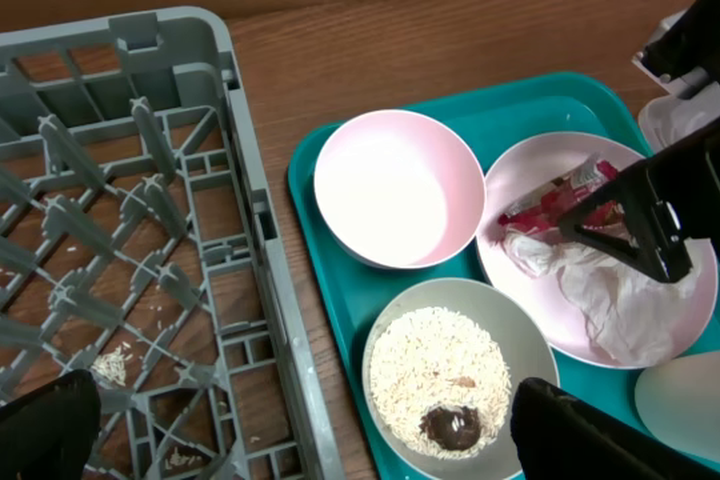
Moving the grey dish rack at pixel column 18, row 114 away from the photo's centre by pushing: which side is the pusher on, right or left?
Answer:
right
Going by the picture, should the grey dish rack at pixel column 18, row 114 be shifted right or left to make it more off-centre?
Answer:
left
